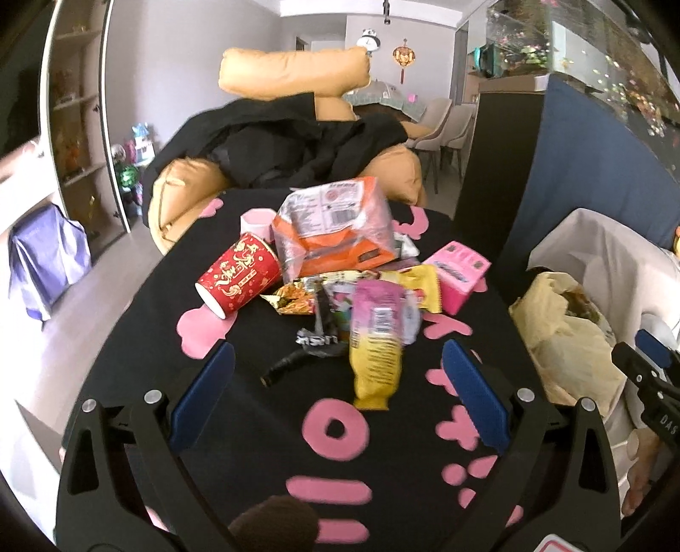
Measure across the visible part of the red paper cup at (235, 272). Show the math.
True span ≈ 5.9 cm
Opposite edges: (221, 255), (255, 297)
Span in pixels = √((255 − 221)² + (297 − 255)²) = 54 px
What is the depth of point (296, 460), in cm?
16.7
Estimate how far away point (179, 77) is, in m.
1.606
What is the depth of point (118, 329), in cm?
22.5
